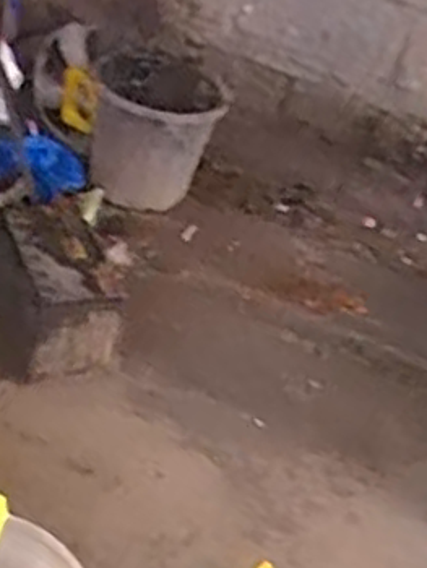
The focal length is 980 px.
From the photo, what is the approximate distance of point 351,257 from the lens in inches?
89.86

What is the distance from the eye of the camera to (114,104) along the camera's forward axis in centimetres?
215.3

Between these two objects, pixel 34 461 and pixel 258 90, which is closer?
pixel 34 461

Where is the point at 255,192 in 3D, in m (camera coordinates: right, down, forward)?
(0.103, -0.228, 2.475)

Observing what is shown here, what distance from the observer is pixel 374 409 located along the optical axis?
1.89m

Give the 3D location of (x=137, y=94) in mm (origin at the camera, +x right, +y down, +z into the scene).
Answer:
(-173, -424, 2218)

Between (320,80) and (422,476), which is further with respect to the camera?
(320,80)

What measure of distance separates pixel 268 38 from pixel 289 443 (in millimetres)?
1020

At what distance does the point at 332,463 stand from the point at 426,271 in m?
0.73

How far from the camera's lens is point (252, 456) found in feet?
5.67

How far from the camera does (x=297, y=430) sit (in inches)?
71.42

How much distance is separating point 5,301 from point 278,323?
592 millimetres

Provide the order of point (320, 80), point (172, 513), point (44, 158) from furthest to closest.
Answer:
point (320, 80) → point (44, 158) → point (172, 513)

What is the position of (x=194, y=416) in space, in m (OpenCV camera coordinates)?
(-0.036, 0.238, 1.761)

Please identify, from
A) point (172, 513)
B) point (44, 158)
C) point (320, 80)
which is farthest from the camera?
point (320, 80)

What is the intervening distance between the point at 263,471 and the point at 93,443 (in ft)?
0.99

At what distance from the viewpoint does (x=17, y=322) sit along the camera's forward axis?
1.80 metres

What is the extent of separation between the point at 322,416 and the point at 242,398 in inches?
6.46

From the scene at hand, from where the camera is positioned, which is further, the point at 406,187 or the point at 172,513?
the point at 406,187

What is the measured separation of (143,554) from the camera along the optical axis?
1.56 meters

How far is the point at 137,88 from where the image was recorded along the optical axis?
7.288 feet

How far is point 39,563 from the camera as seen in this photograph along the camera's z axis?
117.8 cm

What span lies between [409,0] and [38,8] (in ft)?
2.84
